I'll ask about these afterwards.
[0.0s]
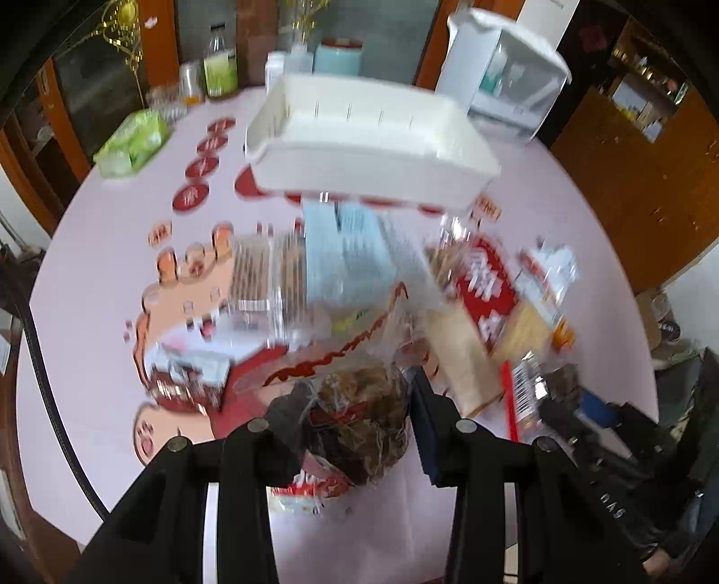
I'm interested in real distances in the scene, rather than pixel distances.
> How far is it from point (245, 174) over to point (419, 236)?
10.0 inches.
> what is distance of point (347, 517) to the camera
7.4 inches.
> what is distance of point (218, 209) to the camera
11.9 inches.
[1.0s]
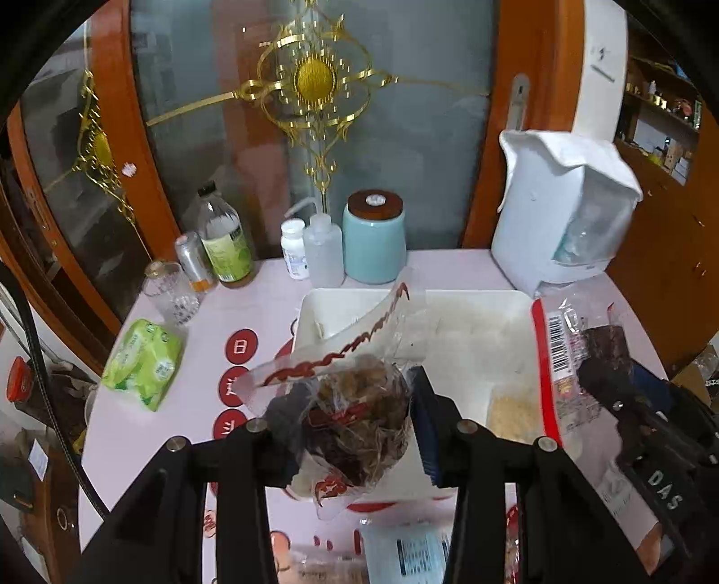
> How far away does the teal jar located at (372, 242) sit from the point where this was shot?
16.3 inches.
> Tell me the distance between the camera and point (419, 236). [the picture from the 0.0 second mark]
13.0 inches.
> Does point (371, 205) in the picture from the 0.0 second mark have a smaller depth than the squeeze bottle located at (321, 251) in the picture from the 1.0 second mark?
Yes.
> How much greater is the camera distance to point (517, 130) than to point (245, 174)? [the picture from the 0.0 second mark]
5.9 inches.
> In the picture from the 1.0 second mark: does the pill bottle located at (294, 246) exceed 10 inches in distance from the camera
Yes.
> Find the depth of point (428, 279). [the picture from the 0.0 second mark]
9.5 inches.
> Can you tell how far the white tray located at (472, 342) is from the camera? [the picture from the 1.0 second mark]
15.5 inches.
